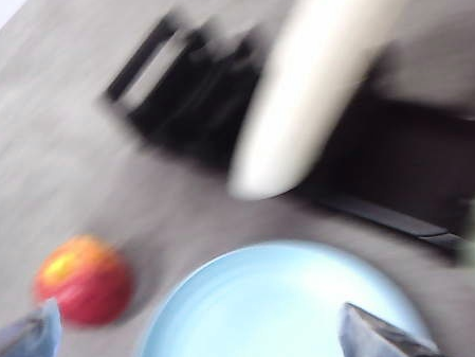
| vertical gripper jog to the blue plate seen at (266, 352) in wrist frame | down by 13.7 centimetres |
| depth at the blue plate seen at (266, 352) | 34.2 centimetres |
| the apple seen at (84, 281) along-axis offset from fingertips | 21.7 centimetres |
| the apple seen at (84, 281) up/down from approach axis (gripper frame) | down by 10.5 centimetres |
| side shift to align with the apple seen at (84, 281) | left by 9.1 centimetres |
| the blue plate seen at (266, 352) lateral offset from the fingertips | right by 4.7 centimetres |
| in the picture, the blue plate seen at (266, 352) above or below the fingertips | below |
